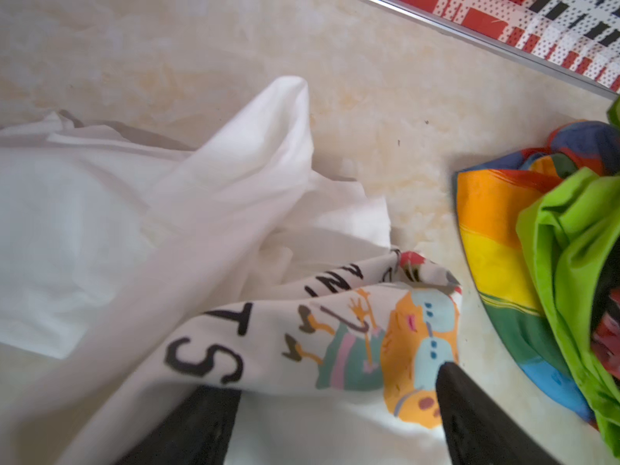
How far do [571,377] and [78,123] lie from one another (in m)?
0.454

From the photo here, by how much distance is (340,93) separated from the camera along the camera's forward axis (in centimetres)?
26.8

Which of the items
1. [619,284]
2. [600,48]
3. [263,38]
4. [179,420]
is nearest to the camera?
[179,420]

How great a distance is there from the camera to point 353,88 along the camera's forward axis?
0.272 meters

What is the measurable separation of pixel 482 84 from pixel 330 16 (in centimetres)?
20.6

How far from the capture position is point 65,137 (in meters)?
0.202

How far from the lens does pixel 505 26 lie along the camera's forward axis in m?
0.355

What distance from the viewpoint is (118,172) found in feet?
0.588

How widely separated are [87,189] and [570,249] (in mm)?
349

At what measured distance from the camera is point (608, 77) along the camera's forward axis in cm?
38.4

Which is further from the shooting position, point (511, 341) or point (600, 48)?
point (600, 48)

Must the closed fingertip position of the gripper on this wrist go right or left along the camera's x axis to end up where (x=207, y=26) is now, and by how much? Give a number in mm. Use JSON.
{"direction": "left", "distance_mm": 105}

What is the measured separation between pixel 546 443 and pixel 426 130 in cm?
31.7

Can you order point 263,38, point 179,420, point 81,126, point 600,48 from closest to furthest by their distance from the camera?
point 179,420 → point 81,126 → point 263,38 → point 600,48

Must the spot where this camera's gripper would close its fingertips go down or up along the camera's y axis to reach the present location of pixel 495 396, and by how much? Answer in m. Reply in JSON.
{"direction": "down", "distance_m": 0.095}

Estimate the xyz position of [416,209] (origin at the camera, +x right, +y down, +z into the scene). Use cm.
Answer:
(11.0, -2.2, 25.7)

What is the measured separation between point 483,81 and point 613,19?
225mm

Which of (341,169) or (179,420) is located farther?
(341,169)

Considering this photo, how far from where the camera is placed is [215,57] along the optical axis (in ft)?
0.821

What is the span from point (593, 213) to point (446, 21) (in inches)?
12.53

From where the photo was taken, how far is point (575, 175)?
19.9cm

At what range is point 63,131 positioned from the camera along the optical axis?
0.682 ft

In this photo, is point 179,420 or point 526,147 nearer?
point 179,420

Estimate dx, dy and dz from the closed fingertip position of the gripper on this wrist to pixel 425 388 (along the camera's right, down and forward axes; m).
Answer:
(0.040, 0.013, 0.013)

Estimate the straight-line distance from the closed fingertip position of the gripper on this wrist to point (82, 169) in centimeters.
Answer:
18.9

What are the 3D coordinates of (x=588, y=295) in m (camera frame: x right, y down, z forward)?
(0.211, 0.045, 0.176)

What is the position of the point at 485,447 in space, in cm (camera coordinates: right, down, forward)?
(4.3, 4.9, 6.0)
